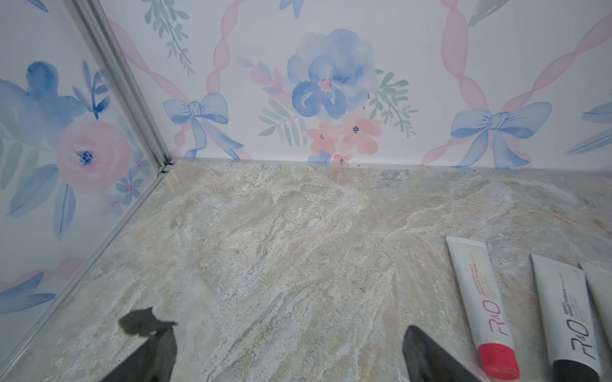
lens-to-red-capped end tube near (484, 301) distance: 266mm
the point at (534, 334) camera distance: 264mm
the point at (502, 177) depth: 448mm
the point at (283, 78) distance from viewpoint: 424mm
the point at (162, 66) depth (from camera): 428mm
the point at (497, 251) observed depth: 337mm
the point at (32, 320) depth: 288mm
